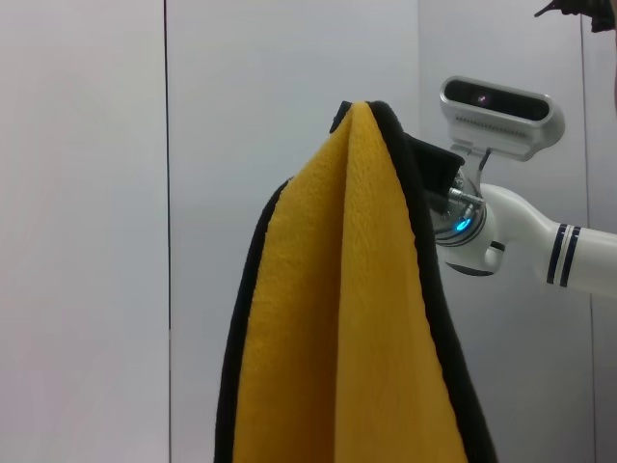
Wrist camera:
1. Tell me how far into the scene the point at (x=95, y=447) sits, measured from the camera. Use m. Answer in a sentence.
I'd estimate 0.688 m.
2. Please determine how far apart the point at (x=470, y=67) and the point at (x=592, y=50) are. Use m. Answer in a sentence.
My estimate is 0.297 m.
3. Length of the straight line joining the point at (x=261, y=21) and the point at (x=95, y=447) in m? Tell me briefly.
Close to 0.624 m.
